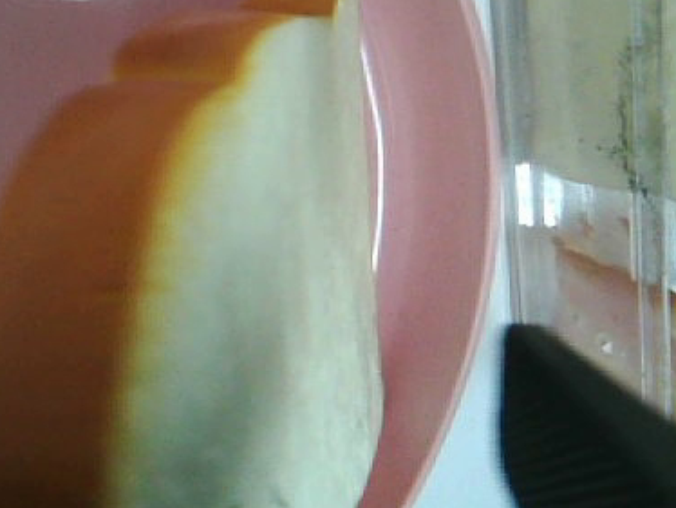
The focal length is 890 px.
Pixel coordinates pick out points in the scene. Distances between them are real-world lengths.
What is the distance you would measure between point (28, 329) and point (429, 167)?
14.1cm

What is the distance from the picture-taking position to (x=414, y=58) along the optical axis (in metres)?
0.195

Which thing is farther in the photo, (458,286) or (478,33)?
(458,286)

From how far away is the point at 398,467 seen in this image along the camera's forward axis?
217mm

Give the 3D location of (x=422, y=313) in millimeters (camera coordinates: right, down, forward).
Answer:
(20, 14, 218)

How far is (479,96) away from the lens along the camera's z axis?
0.640ft

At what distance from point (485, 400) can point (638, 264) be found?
0.240 feet

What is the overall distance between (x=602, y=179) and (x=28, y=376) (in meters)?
0.175

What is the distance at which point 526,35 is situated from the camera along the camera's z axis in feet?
0.763

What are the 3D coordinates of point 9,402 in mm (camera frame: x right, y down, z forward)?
(-28, 13, 76)

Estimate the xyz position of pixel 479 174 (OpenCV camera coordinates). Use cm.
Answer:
(3.2, -1.8, 20.4)

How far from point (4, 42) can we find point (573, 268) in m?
0.160

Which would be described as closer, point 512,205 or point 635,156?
point 635,156

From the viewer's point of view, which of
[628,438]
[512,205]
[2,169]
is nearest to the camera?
[628,438]

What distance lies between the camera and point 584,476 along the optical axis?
0.098 meters

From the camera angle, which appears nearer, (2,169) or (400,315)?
(2,169)

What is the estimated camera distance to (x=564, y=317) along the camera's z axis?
0.258 meters

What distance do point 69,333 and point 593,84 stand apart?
0.170 m

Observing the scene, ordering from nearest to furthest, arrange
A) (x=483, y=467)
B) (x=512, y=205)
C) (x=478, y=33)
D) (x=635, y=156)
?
1. (x=478, y=33)
2. (x=635, y=156)
3. (x=512, y=205)
4. (x=483, y=467)

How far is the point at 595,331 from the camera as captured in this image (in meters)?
0.246

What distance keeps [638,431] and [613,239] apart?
140 millimetres

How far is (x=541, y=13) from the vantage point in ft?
0.742

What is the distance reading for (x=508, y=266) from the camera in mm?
264
